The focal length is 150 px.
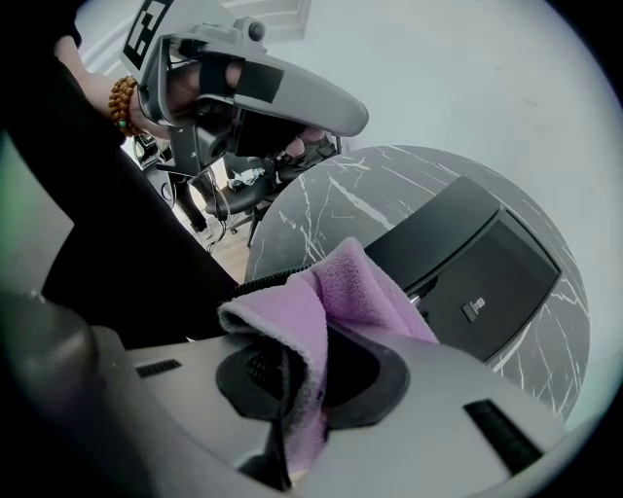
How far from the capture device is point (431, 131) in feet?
1.46

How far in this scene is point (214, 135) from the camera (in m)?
0.10

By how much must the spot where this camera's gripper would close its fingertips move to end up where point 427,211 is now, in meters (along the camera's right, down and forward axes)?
(0.101, -0.083, -0.004)

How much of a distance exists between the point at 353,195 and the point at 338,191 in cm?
3.7

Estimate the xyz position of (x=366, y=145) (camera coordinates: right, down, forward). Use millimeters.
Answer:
(371, -728, 891)

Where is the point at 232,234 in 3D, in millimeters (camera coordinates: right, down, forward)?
(-888, -137, 1467)

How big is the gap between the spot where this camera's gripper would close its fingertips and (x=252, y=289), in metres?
0.10

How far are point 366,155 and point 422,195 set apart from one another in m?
0.24

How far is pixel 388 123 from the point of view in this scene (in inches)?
24.71

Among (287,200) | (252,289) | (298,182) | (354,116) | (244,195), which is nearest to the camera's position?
(354,116)

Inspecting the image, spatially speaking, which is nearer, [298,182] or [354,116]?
[354,116]

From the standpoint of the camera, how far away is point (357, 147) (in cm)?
98.5

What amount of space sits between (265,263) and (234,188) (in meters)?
1.09

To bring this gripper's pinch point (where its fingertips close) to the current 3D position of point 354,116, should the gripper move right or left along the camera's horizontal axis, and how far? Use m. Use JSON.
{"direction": "right", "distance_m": 0.040}

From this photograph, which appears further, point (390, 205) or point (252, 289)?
point (390, 205)

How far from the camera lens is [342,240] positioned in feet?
0.68

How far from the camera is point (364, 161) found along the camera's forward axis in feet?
1.19

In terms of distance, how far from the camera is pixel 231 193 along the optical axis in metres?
1.04

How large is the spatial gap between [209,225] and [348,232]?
6.779ft

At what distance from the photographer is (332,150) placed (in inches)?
44.34

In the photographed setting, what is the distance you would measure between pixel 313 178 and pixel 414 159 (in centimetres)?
30.4

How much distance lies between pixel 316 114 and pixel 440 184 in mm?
322

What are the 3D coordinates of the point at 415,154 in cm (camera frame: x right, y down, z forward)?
(31.8, -29.5, 36.4)

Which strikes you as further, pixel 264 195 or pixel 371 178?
pixel 264 195

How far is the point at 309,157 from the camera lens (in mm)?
1104

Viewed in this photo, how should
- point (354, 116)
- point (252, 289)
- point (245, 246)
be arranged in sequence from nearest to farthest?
point (354, 116) → point (252, 289) → point (245, 246)
